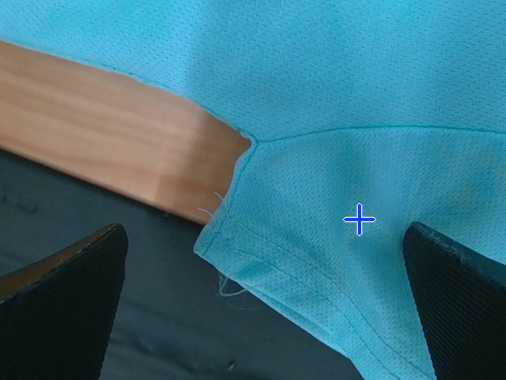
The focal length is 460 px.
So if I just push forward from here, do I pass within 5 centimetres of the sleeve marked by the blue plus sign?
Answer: Yes.
